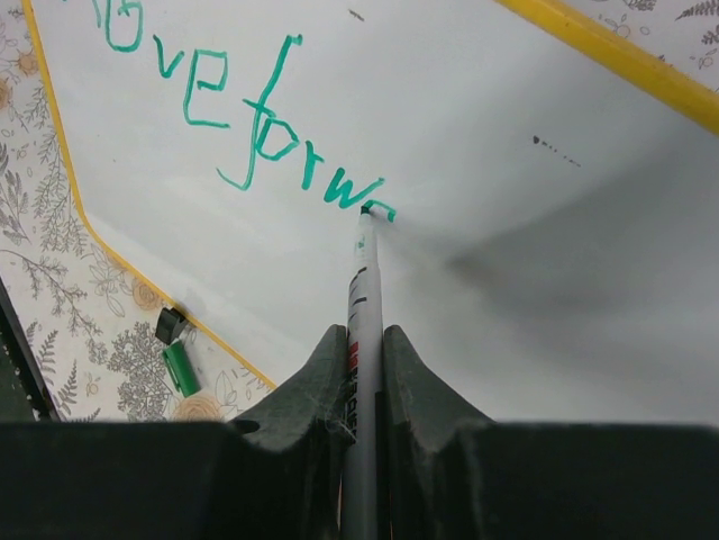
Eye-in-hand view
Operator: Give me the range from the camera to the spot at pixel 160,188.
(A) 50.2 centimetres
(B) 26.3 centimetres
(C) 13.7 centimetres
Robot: (B) 26.3 centimetres
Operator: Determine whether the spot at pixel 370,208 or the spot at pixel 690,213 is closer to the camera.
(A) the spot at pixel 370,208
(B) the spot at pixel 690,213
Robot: (B) the spot at pixel 690,213
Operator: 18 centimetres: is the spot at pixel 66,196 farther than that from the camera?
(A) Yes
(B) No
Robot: (A) Yes
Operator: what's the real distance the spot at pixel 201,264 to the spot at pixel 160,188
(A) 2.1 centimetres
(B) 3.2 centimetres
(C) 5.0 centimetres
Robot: (C) 5.0 centimetres
